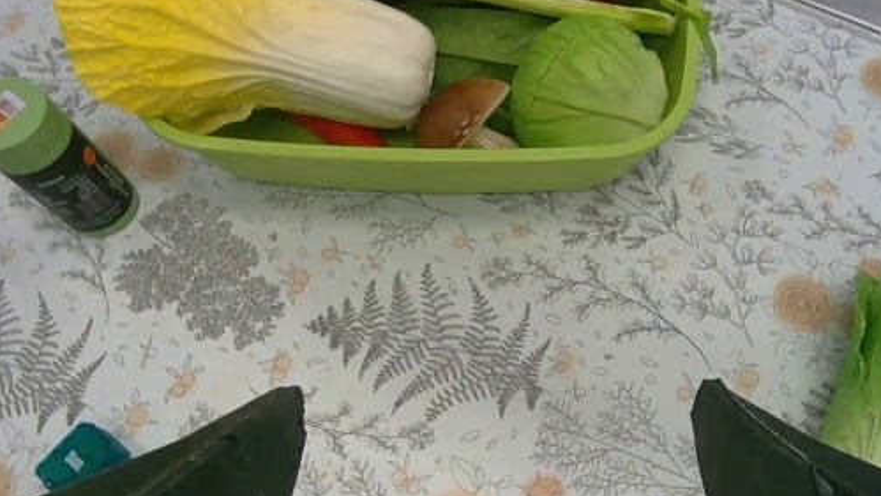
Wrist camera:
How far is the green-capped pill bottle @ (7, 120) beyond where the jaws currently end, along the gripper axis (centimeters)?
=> 24.2
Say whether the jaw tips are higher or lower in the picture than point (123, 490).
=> Higher
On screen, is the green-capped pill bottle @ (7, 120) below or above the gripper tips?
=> Above
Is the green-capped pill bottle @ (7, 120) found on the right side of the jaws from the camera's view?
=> No
